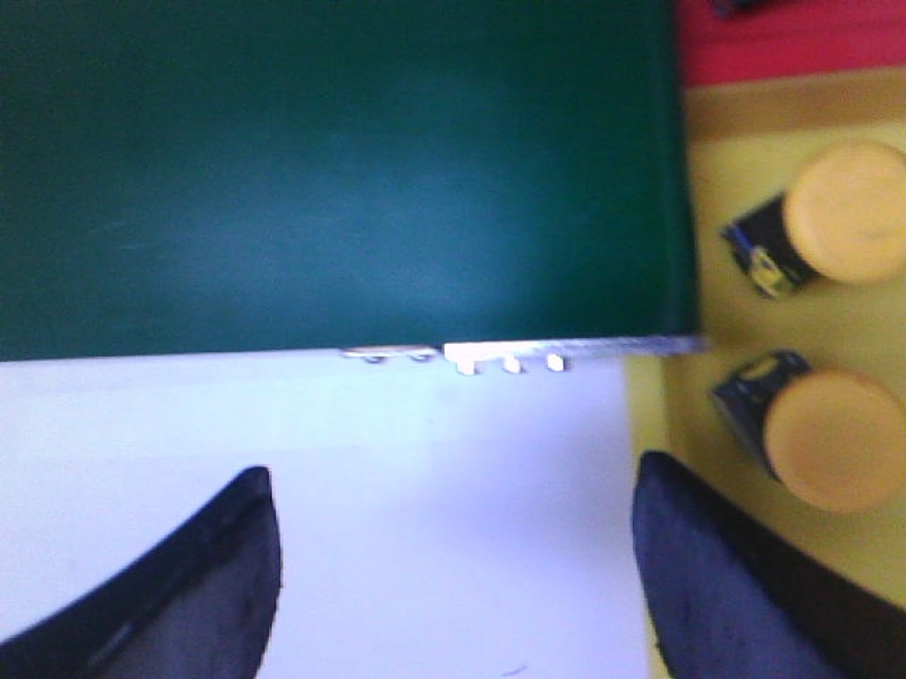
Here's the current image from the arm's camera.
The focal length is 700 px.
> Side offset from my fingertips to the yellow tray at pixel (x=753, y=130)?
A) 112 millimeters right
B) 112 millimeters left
A) 112 millimeters right
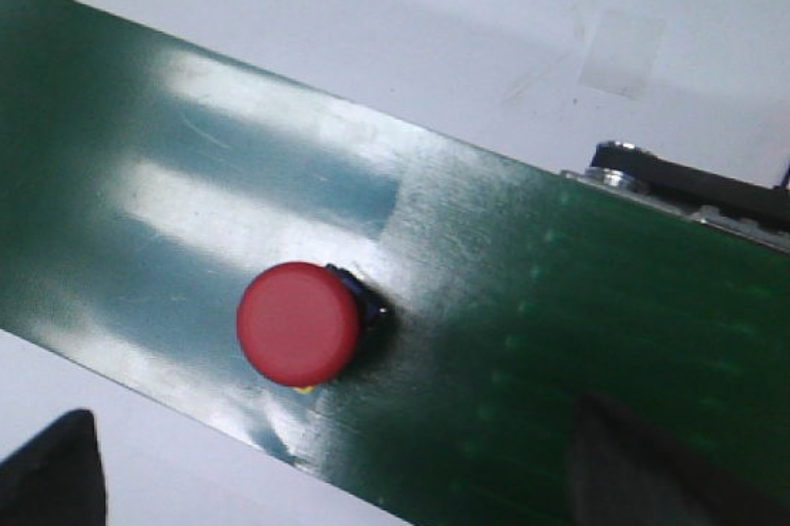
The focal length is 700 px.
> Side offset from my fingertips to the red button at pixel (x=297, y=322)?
12 millimeters left
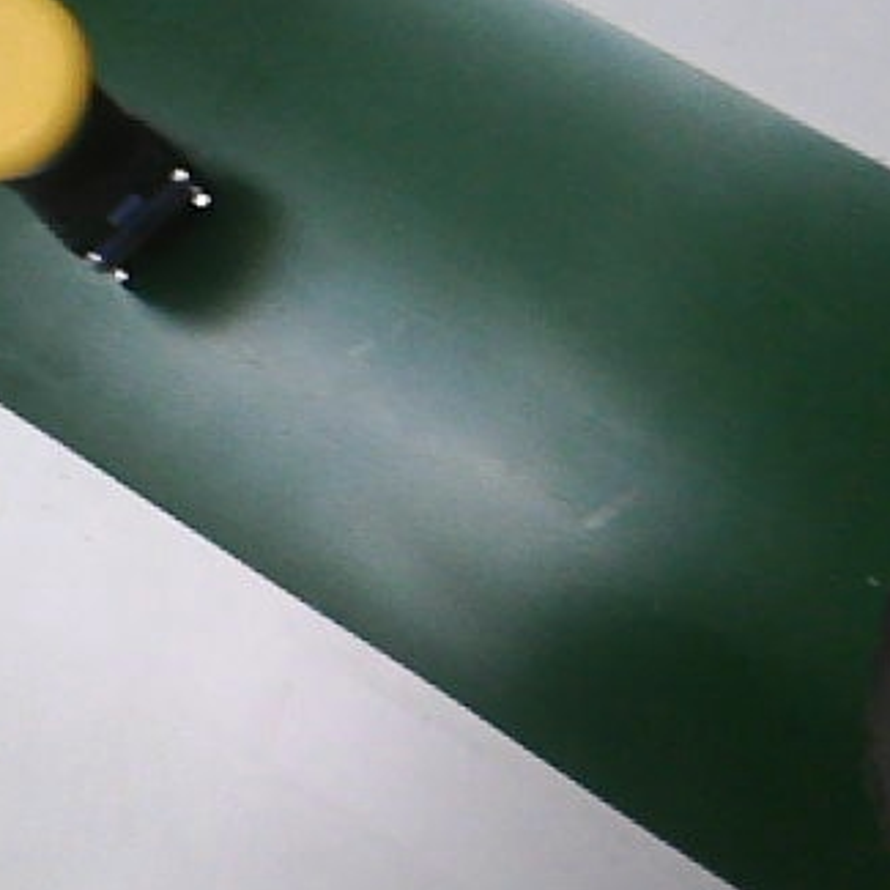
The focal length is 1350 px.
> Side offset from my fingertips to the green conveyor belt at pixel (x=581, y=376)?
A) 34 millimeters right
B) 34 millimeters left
A) 34 millimeters right
